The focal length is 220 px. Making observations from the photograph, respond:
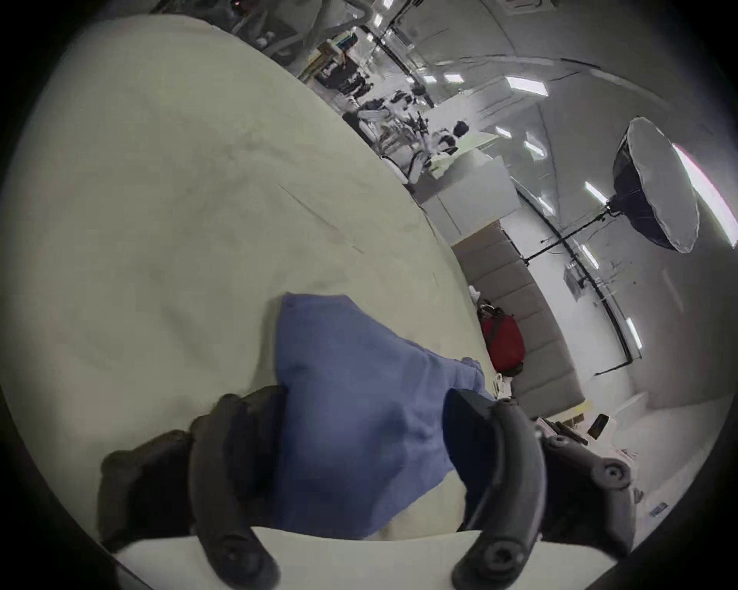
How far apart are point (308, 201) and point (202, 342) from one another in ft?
0.592

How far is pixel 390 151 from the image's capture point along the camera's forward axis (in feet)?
10.856

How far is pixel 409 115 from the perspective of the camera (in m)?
2.470

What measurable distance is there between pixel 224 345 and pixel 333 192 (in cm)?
24.8

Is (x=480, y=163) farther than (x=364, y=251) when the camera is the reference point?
Yes

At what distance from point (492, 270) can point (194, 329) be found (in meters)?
1.270

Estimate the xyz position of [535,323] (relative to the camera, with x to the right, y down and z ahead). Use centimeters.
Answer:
(77.9, 13.1, 83.4)

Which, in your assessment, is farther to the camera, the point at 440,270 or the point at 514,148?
the point at 514,148

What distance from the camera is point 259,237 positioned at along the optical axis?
5.46 inches

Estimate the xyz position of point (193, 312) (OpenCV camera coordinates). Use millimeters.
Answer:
(-84, 8, 82)

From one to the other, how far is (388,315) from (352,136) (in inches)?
27.97

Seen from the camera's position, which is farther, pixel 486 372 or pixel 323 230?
pixel 486 372

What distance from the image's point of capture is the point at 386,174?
72.9cm

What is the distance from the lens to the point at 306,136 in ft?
0.984

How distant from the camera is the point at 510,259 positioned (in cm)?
103.2

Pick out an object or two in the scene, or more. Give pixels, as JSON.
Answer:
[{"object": "shirt", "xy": [351, 400]}]

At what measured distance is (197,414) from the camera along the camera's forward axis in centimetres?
6.4

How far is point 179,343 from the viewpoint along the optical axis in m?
0.071
